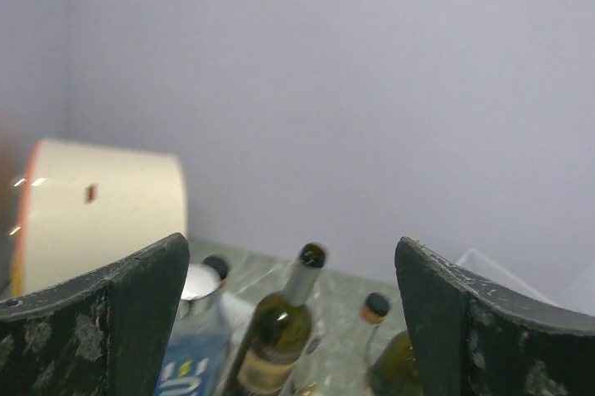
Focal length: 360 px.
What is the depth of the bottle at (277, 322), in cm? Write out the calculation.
Actual size ≈ 7.0 cm
Opposite edges: (253, 312), (309, 336)
Apparent size = √((309 − 253)² + (336 − 312)²) = 61 px
Distance from the camera = focal length × actual size ÷ apparent size = 360 × 7.0 ÷ 61 = 41.3 cm
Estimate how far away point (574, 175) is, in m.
0.745
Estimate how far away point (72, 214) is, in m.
0.385
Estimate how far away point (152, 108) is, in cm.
63.5
